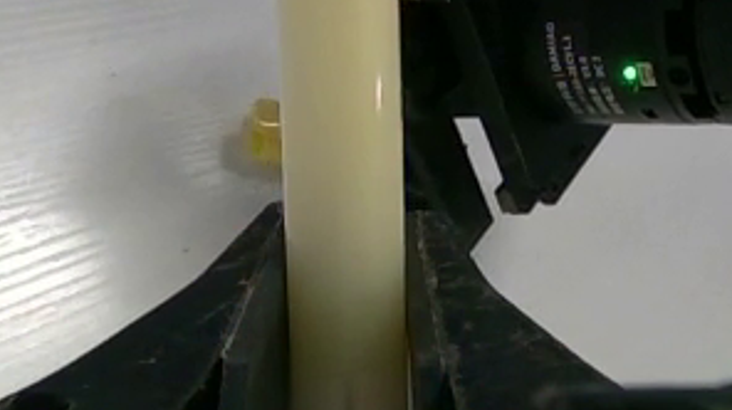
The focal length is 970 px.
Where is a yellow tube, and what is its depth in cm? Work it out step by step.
Position in the image: (340, 109)
Endpoints: (281, 87), (400, 85)
Apparent size = sqrt((400 - 281)^2 + (87 - 85)^2) = 119 px
Physical size ≈ 1.4 cm
Depth = focal length * physical size / apparent size = 970 * 1.4 / 119 = 11.4 cm
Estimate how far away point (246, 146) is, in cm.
34.9
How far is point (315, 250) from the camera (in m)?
0.114
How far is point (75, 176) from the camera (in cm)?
31.0
